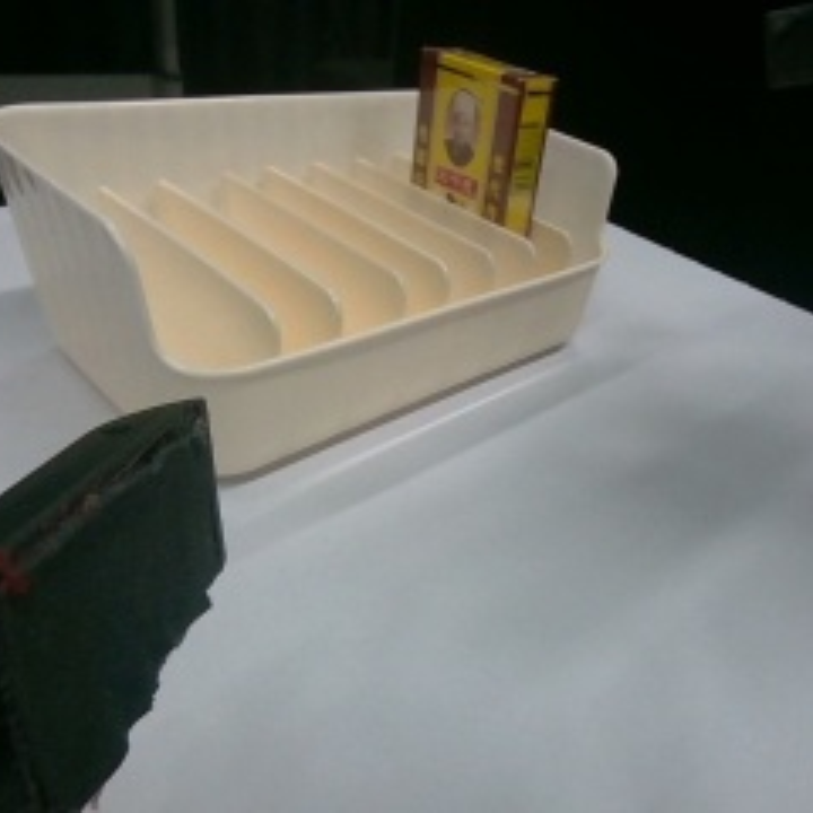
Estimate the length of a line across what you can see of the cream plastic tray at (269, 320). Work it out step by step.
Actual size ≈ 22.6 cm
Opposite edges: (38, 293), (593, 273)
Size in the image = √((593 − 38)² + (293 − 273)²) = 555 px
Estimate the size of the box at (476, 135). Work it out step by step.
Actual size ≈ 6.4 cm
Opposite edges: (463, 204), (491, 58)
Size in the image = √((491 − 463)² + (204 − 58)²) = 149 px
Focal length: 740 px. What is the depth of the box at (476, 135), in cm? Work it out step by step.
Depth = focal length × actual size ÷ size in the image = 740 × 6.4 ÷ 149 = 31.8 cm
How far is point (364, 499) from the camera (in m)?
0.26
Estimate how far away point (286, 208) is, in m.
0.30
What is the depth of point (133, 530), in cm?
6.9
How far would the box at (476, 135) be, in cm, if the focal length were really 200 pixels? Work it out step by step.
Depth = focal length × actual size ÷ size in the image = 200 × 6.4 ÷ 149 = 8.6 cm
